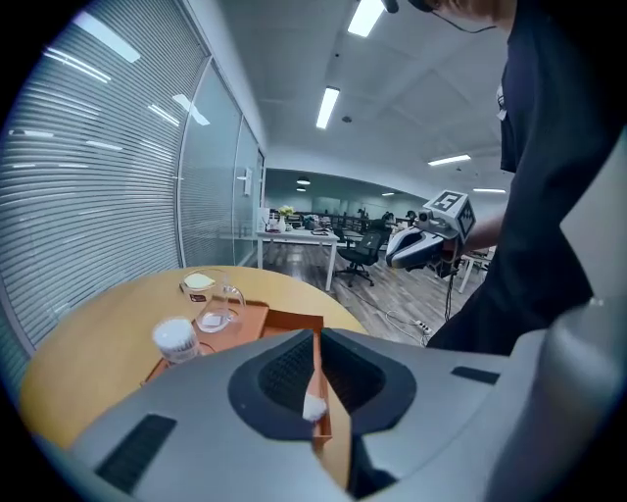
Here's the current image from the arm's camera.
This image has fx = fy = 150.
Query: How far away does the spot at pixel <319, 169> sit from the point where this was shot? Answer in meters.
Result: 3.451 meters
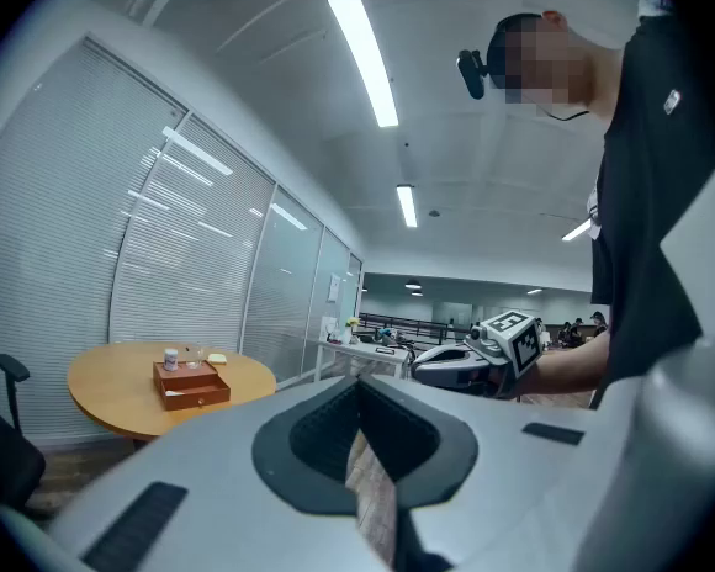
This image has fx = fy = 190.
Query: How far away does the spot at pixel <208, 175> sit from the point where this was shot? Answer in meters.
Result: 1.115 meters
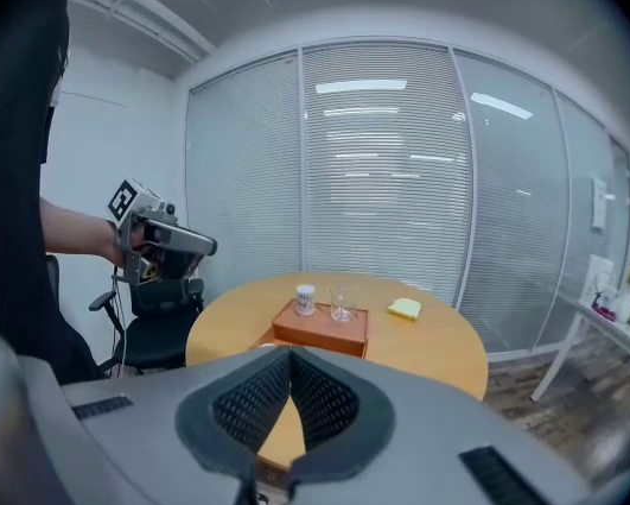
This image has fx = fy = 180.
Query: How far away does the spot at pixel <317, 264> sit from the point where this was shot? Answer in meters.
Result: 1.243 meters
